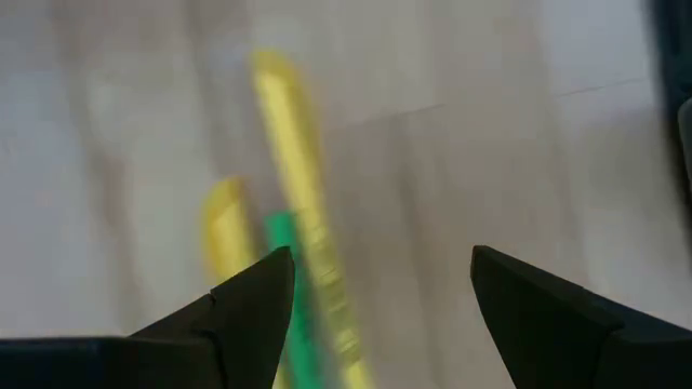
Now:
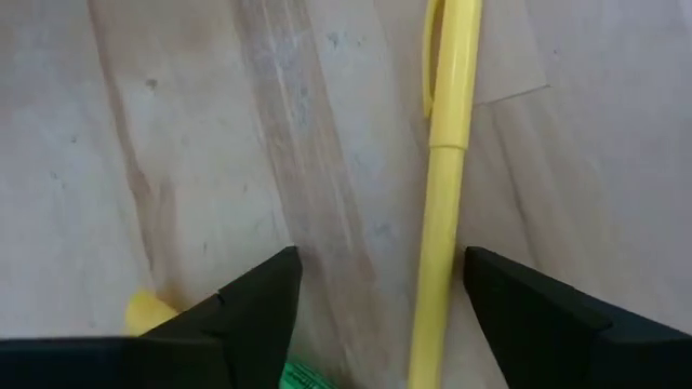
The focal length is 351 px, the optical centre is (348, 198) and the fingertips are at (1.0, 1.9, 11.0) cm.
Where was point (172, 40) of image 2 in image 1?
[129, 39]
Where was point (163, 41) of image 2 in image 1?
[121, 39]
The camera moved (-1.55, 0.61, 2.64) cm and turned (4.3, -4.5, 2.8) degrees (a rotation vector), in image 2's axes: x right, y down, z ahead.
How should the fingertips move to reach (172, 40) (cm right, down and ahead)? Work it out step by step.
In image 1: (129, 39)
Lens distortion: small
Corrected for the turn = (129, 39) rotated by (-4.3, 4.5, -2.8) degrees = (165, 85)
Disparity in y = 85 - 40 = 45 px
Pixels from centre = 85 - 198 = -113 px
Depth = (focal length * move down - pixels from centre * move ahead) / disparity = (351 * 0.61 - (-113) * 2.64) / 45 = (214.11 - (-298.32)) / 45 = 512.43 / 45 = 11.4 cm
Right of the camera = (x - centre x) * depth / focal length = (172 - 348) * 11.4 / 351 = -5.7 cm
Down from the camera = (y - centre y) * depth / focal length = (40 - 198) * 11.4 / 351 = -5.1 cm
Offset = (right, down, depth) - fingertips = (-5.7, -5.1, 11.4) - (1.0, 1.9, 11.0) = (-6.7, -7.0, 0.4) cm
Between the fingers? no
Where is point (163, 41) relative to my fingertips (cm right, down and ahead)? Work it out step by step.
In image 1: (121, 39)
Lens distortion: small
Corrected for the turn = (121, 39) rotated by (-4.3, 4.5, -2.8) degrees = (158, 86)
Disparity in y = 86 - 41 = 45 px
Pixels from centre = 86 - 198 = -112 px
Depth = (focal length * move down - pixels from centre * move ahead) / disparity = (351 * 0.61 - (-112) * 2.64) / 45 = (214.11 - (-295.68)) / 45 = 509.79 / 45 = 11.3 cm
Right of the camera = (x - centre x) * depth / focal length = (163 - 348) * 11.3 / 351 = -6.0 cm
Down from the camera = (y - centre y) * depth / focal length = (41 - 198) * 11.3 / 351 = -5.1 cm
Offset = (right, down, depth) - fingertips = (-6.0, -5.1, 11.3) - (1.0, 1.9, 11.0) = (-7.0, -7.0, 0.3) cm
Between the fingers? no
